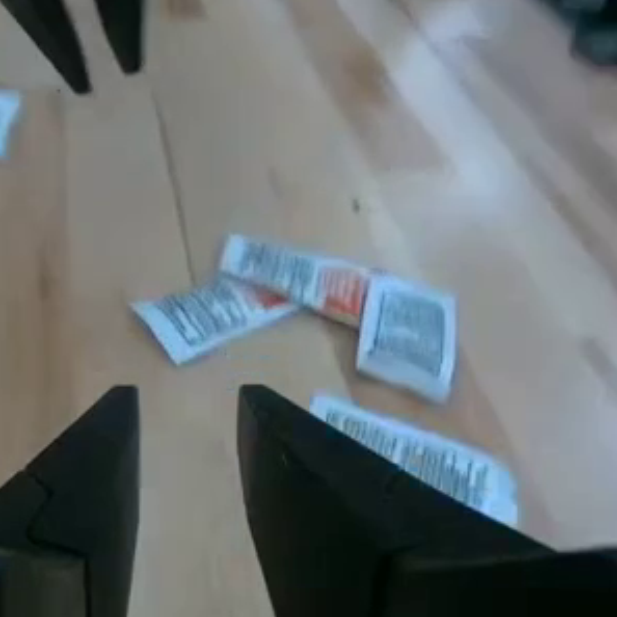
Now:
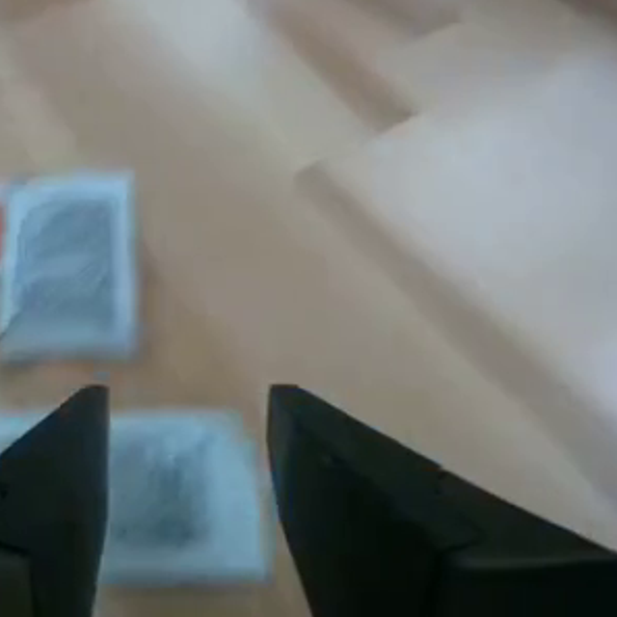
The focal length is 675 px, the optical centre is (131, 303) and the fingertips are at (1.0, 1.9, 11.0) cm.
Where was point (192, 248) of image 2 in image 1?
[494, 356]
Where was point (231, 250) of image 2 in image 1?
[521, 368]
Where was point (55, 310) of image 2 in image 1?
[404, 356]
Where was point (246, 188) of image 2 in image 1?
[539, 335]
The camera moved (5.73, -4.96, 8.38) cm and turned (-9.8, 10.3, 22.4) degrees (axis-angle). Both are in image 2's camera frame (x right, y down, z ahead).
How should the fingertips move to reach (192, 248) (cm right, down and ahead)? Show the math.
Same point in image 1: (494, 356)
Lens distortion: small
Corrected for the turn = (494, 356) rotated by (9.8, -10.3, -22.4) degrees = (329, 131)
Shift in x = 329 - 192 = 137 px
Pixels from centre = 329 - 131 = 198 px
Depth = (focal length * move right - pixels from centre * move ahead) / shift = (675 * 5.73 - 198 * 8.38) / 137 = (3867.75 - 1659.24) / 137 = 2208.51 / 137 = 16.1 cm
Right of the camera = (x - centre x) * depth / focal length = (192 - 131) * 16.1 / 675 = 1.5 cm
Down from the camera = (y - centre y) * depth / focal length = (248 - 303) * 16.1 / 675 = -1.3 cm
Offset = (right, down, depth) - fingertips = (1.5, -1.3, 16.1) - (1.0, 1.9, 11.0) = (0.5, -3.2, 5.1) cm
Would closing now pinch that exact spot? no
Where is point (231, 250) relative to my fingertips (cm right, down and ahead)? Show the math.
Same point in image 1: (521, 368)
Lens distortion: small
Corrected for the turn = (521, 368) rotated by (9.8, -10.3, -22.4) degrees = (354, 133)
Shift in x = 354 - 231 = 123 px
Pixels from centre = 354 - 131 = 223 px
Depth = (focal length * move right - pixels from centre * move ahead) / shift = (675 * 5.73 - 223 * 8.38) / 123 = (3867.75 - 1868.74) / 123 = 1999.01 / 123 = 16.3 cm
Right of the camera = (x - centre x) * depth / focal length = (231 - 131) * 16.3 / 675 = 2.4 cm
Down from the camera = (y - centre y) * depth / focal length = (250 - 303) * 16.3 / 675 = -1.3 cm
Offset = (right, down, depth) - fingertips = (2.4, -1.3, 16.3) - (1.0, 1.9, 11.0) = (1.4, -3.2, 5.3) cm
Would closing now pinch that exact spot? no
